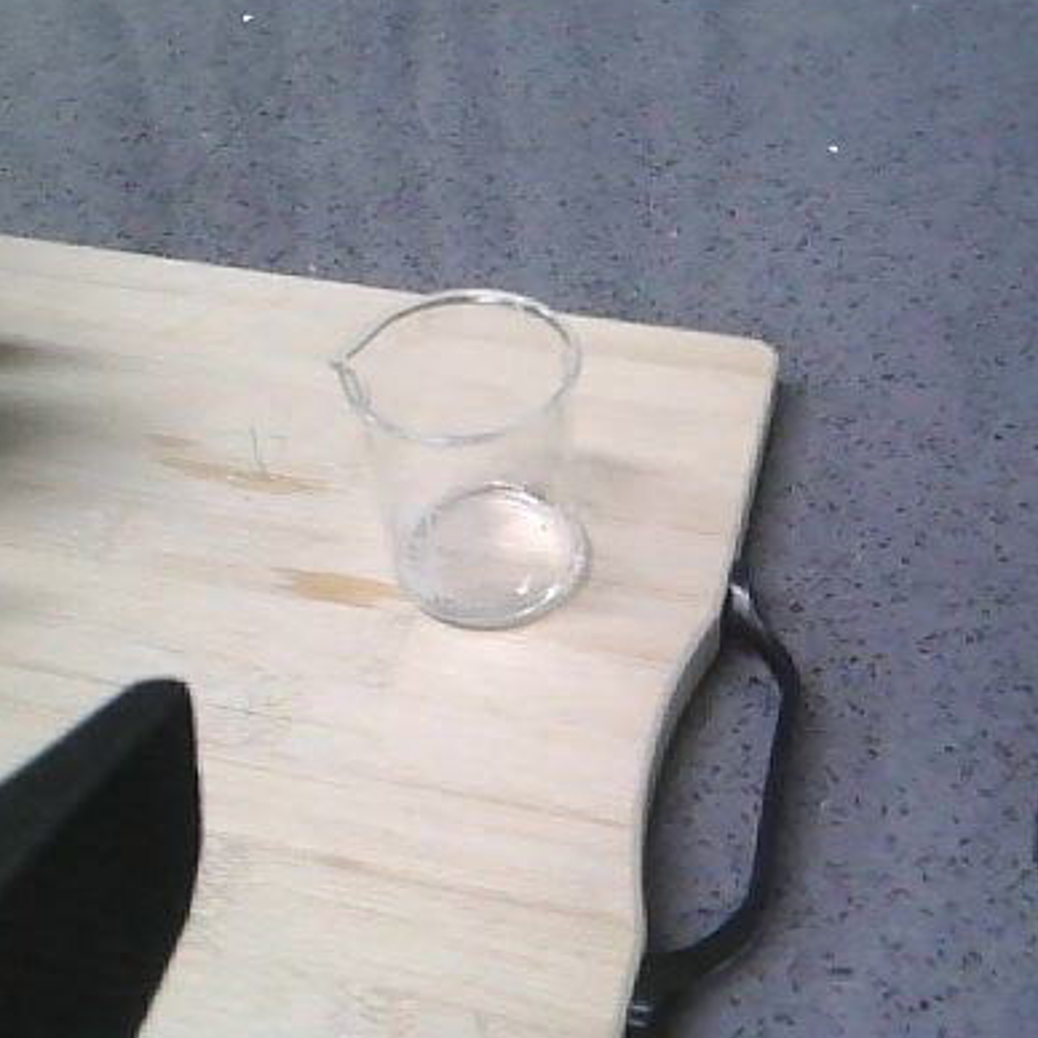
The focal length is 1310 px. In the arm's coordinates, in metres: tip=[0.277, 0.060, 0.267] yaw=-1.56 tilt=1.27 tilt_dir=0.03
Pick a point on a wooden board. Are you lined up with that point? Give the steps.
Wooden board: at (119, 426)
Going straight down, the gripper lands: below the picture
Offset right in the picture ≈ -0.143 m
Offset up in the picture ≈ 0.202 m
Picture right, in the arm's axes = (cos(yaw), sin(yaw)) = (cos(-1.56), sin(-1.56)) = (0.011, -1.000)
Picture up, in the arm's axes = (-sin(yaw), cos(yaw)) = (1.000, 0.011)
Move = offset right × picture right + offset up × picture up = -0.143 × (0.011, -1.000) + 0.202 × (1.000, 0.011) = (0.200, 0.145) m
Goal = tip + move = (0.277, 0.060) + (0.200, 0.145) = (0.477, 0.205) m
Length of the move = √(0.200² + 0.145²) = 0.247 m
Lined up (within 0.02 m)? 0.247 ≥ 0.02, so no
